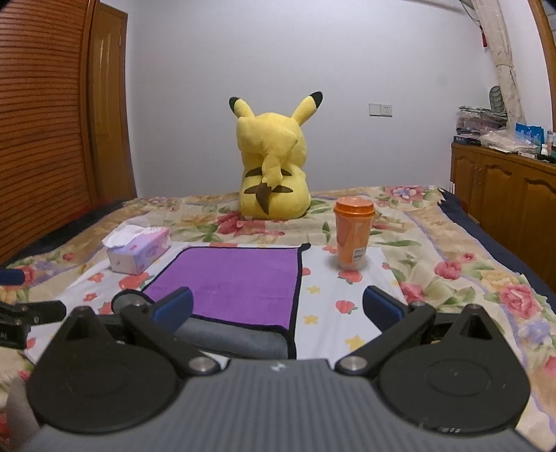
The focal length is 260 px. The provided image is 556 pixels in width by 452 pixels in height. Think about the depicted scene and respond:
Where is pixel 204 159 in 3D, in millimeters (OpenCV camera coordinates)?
(-565, -515, 1830)

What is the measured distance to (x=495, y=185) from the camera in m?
1.07

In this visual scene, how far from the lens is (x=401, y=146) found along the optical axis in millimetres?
1636

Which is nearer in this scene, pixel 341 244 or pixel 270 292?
pixel 270 292

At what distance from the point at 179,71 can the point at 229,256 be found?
68.29 inches

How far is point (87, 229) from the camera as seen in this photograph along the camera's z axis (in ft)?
2.40

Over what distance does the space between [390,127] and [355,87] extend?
0.38 metres

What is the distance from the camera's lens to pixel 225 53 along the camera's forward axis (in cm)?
151.5

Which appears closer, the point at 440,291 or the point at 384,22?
the point at 440,291

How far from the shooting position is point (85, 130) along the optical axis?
2.657 ft

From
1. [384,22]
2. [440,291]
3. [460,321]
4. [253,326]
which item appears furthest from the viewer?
[384,22]

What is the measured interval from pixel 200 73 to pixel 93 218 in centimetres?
135.6

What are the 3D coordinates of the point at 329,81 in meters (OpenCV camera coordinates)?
(0.342, -1.004, 1.538)

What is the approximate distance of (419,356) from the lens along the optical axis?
0.175 feet

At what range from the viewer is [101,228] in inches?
29.78

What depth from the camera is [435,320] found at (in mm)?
79

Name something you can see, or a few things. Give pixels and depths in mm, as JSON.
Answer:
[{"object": "towel", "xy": [236, 278], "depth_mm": 482}]

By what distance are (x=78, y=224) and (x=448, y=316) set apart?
41.12 inches
